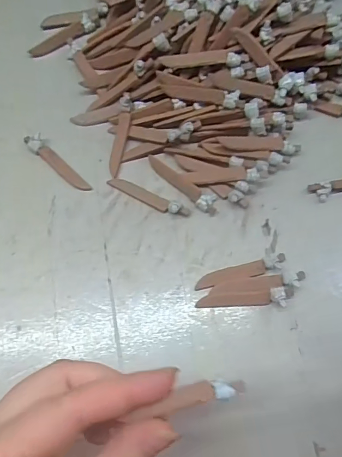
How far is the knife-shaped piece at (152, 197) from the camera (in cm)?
26.1
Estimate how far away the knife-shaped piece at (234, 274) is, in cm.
24.7
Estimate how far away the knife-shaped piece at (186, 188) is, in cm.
26.4
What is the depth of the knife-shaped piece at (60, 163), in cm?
27.0
